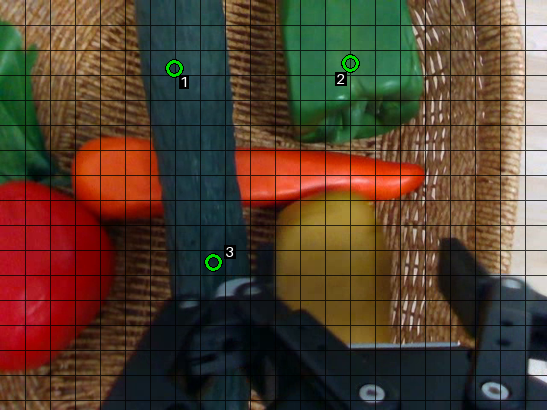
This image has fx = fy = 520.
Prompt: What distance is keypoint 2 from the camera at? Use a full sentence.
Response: Keypoint 2 appears at a camera distance of 22.6 centimetres.

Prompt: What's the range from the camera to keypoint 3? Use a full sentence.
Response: The estimated depth of keypoint 3 from the camera is 21.4 centimetres.

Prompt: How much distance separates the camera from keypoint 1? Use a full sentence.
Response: The estimated depth of keypoint 1 from the camera is 21.1 centimetres.

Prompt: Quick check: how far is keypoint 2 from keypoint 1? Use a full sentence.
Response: The actual distance between keypoint 2 and keypoint 1 is close to 7.5 centimetres.

